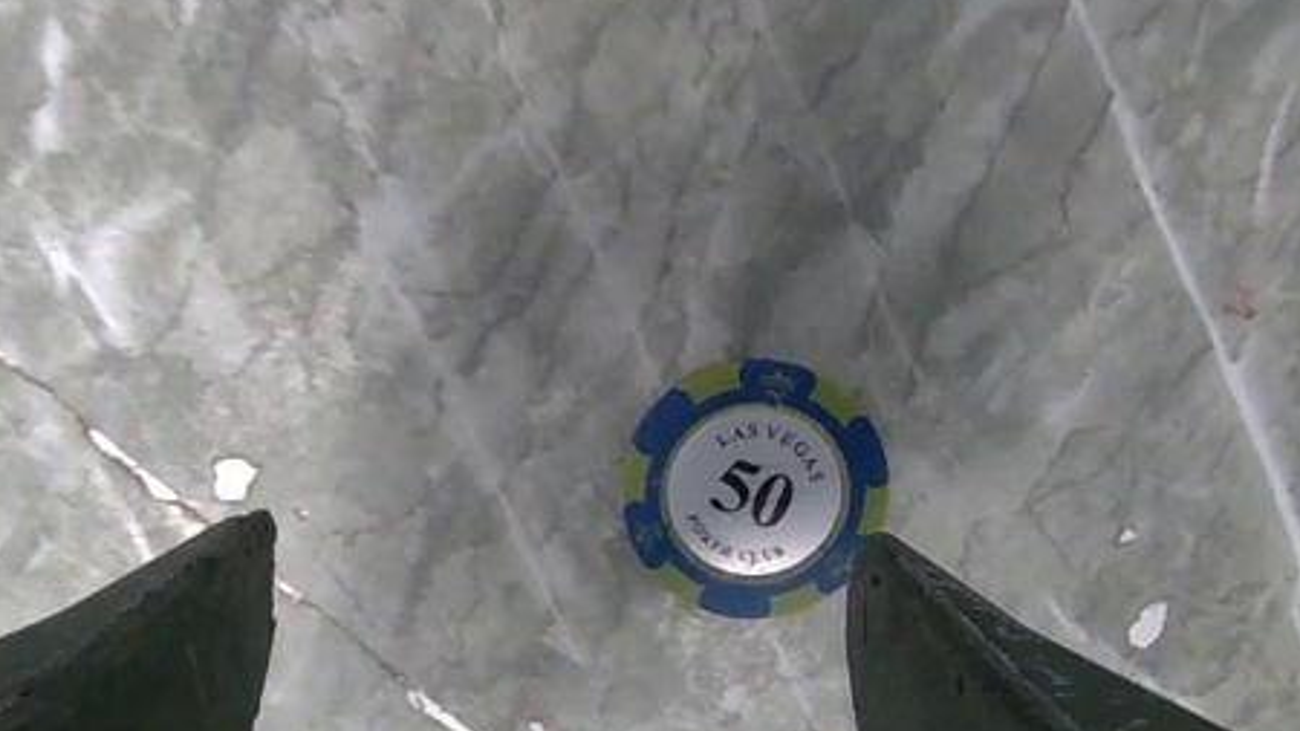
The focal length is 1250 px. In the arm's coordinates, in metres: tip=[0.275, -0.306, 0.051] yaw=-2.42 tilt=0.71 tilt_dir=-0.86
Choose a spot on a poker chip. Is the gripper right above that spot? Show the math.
Poker chip: pixel (752, 475)
Spot straight below the gripper: (567, 472)
Gap right in the image ≈ 0.028 m
Gap up in the image ≈ 0.000 m
Image right, in the arm's axes = (cos(yaw), sin(yaw)) = (cos(-2.42), sin(-2.42)) = (-0.751, -0.661)
Image up, in the arm's axes = (-sin(yaw), cos(yaw)) = (0.661, -0.751)
Move = gap right * image right + gap up * image up = 0.028 * (-0.751, -0.661) + 0.000 * (0.661, -0.751) = (-0.021, -0.019) m
Target = tip + move = (0.275, -0.306) + (-0.021, -0.019) = (0.254, -0.325) m
Distance to move = sqrt((-0.021)^2 + (-0.019)^2) = 0.028 m
Lined up (within 0.02 m)? 0.028 >= 0.02, so no
